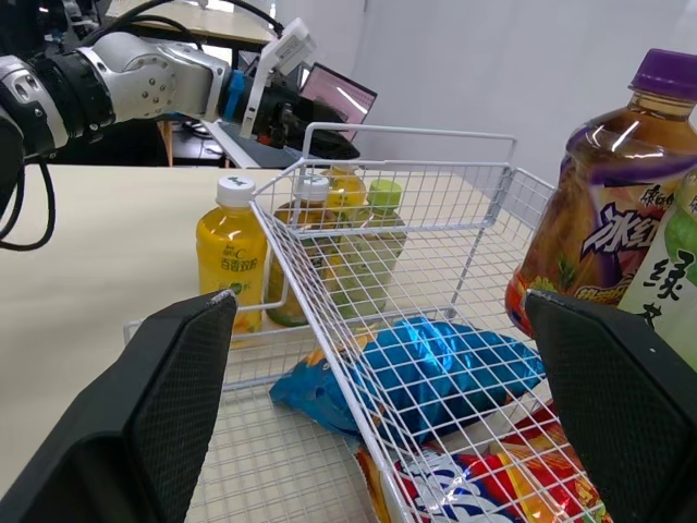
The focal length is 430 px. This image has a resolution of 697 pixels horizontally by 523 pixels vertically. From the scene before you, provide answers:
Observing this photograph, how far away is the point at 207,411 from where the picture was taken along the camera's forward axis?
0.267ft

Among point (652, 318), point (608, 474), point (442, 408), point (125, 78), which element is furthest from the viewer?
point (125, 78)

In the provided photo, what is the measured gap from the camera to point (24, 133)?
291 millimetres

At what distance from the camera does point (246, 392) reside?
345mm

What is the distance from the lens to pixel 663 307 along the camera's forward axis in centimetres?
16.5

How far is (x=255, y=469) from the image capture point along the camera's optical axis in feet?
0.950

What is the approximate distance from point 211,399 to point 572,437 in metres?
0.072

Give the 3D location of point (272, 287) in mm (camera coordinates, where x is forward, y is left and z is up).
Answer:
(393, 72, -22)

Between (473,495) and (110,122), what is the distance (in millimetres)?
360

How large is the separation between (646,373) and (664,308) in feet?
0.416

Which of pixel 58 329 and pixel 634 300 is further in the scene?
pixel 58 329

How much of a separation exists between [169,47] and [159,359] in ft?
1.246

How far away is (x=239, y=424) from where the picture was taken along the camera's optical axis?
0.318 m

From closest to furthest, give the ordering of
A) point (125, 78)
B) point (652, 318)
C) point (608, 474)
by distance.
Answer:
point (608, 474), point (652, 318), point (125, 78)

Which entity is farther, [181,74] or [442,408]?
[181,74]

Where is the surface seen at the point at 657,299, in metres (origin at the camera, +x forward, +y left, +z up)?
(0.167, -0.121, -0.014)

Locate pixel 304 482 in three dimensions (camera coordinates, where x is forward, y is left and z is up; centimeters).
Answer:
(28.6, 3.1, -14.8)

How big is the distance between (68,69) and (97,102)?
0.088 feet

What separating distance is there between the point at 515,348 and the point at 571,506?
0.102m

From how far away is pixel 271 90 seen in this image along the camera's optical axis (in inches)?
15.20

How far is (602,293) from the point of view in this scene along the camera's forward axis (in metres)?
0.202

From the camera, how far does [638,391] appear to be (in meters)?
0.065
